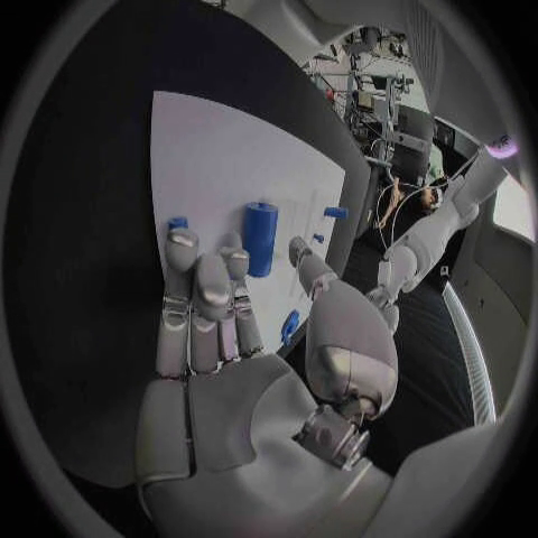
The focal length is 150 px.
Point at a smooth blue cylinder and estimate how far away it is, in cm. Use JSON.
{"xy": [260, 219], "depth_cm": 13.4}
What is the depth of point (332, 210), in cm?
25.5
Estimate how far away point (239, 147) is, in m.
0.118
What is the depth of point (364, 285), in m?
1.592
